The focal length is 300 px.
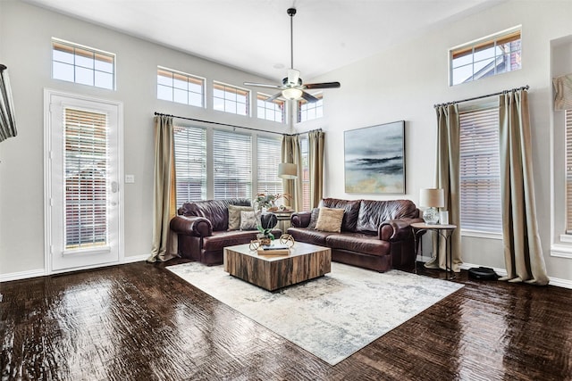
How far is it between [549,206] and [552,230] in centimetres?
29

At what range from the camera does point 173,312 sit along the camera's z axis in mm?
2814

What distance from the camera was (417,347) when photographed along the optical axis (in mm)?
2162

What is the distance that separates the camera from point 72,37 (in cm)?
432

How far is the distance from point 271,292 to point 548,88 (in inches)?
158

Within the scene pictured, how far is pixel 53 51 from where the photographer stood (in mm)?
4227

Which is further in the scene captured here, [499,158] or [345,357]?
[499,158]

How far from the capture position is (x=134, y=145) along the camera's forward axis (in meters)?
4.88

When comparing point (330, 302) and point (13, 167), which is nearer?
point (330, 302)

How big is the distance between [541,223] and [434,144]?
168 centimetres

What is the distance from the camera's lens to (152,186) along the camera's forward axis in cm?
507

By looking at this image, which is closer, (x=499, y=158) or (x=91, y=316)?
(x=91, y=316)

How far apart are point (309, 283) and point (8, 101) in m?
3.10

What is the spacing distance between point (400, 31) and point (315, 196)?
128 inches

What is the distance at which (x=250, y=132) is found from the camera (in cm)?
639

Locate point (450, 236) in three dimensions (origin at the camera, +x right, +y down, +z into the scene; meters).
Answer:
(2.29, 0.65, 4.24)

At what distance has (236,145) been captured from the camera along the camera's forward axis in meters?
6.18

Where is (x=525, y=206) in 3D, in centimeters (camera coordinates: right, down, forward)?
(285, 19, 361)

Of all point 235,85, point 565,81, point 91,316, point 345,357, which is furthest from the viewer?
point 235,85

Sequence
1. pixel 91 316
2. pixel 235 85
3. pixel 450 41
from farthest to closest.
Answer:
pixel 235 85 → pixel 450 41 → pixel 91 316

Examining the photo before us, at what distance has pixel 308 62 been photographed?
231 inches

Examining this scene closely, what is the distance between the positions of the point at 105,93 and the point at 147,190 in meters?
1.60

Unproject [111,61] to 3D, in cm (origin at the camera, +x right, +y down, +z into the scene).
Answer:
(-272, -202, 473)
